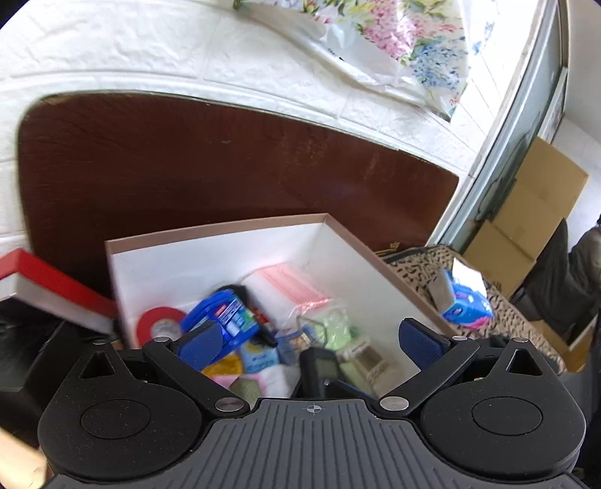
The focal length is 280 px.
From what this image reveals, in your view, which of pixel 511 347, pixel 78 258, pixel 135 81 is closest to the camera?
pixel 511 347

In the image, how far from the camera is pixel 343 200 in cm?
42.0

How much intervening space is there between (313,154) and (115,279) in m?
0.259

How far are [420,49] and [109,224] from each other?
430 millimetres

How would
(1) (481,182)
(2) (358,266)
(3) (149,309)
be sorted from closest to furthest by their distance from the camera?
(3) (149,309) → (2) (358,266) → (1) (481,182)

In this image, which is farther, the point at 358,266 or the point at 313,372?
the point at 358,266

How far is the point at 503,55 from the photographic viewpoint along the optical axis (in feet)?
1.617

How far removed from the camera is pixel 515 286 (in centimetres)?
115.2

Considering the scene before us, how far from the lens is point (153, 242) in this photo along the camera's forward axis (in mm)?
238

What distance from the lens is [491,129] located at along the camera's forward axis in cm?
72.0

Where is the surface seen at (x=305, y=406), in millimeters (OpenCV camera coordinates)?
(-1, 37, 62)

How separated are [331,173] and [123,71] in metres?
0.285

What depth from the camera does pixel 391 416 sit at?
57 mm

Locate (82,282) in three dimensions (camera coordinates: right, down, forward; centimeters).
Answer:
(-24.6, 2.9, 22.9)

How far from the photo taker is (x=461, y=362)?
75mm

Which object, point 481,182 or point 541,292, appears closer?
point 481,182

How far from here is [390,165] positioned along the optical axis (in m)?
0.437

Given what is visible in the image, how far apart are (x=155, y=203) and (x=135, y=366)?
8.21 inches

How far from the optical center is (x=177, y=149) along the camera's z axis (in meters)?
0.224

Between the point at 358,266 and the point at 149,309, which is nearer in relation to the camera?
the point at 149,309

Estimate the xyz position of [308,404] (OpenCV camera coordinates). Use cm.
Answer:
(-0.1, 3.7, 6.3)

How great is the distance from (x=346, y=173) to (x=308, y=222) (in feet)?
0.293

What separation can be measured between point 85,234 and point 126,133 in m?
0.106
